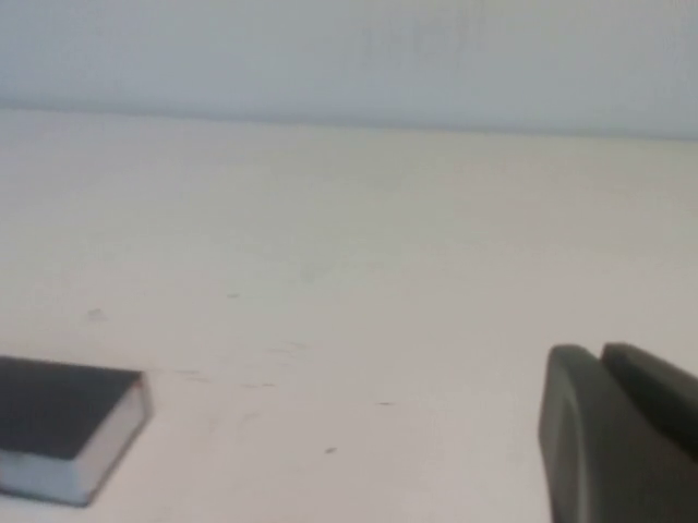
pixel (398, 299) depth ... 50.1 cm
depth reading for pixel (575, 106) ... 72.3 cm
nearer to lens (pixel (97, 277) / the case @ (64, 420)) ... the case @ (64, 420)
